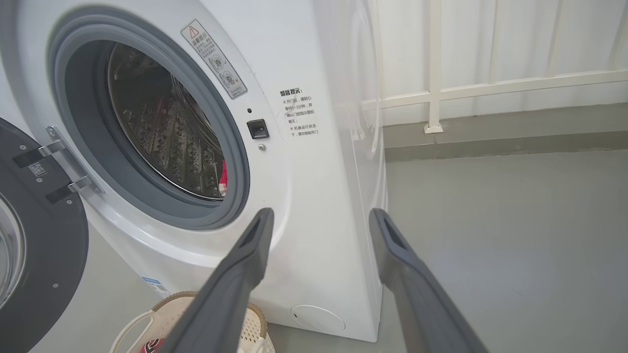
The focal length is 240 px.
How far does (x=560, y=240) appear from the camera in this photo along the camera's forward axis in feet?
1.689

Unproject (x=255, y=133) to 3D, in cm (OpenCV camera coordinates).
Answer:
(-6.6, -4.8, 27.0)

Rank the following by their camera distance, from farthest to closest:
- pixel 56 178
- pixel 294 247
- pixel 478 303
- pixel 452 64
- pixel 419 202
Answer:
pixel 452 64 → pixel 419 202 → pixel 478 303 → pixel 56 178 → pixel 294 247

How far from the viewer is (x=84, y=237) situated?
421mm

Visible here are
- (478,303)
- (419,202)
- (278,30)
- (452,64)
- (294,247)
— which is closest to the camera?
(278,30)

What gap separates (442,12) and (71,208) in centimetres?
108.7

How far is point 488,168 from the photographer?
30.95 inches

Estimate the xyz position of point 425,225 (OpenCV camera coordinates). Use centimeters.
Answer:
(30.9, 13.7, 66.3)

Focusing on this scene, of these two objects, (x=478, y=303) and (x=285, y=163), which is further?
(x=478, y=303)

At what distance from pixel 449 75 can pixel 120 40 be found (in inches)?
37.56

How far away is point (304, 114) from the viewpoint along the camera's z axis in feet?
0.726

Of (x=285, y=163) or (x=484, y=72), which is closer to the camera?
(x=285, y=163)

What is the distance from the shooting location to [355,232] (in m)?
0.286

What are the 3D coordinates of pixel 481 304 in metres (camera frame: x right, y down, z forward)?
(0.327, 0.250, 0.456)

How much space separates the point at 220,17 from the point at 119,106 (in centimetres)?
37.3

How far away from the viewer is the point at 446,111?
982mm

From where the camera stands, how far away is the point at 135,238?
18.32 inches

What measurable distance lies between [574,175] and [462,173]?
0.293m

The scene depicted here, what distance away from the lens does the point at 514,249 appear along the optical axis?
1.748 ft

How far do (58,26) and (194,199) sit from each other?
31.6 centimetres

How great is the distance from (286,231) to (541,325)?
481 mm

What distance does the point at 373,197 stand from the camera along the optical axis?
0.416 meters

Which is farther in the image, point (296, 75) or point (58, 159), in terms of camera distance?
point (58, 159)
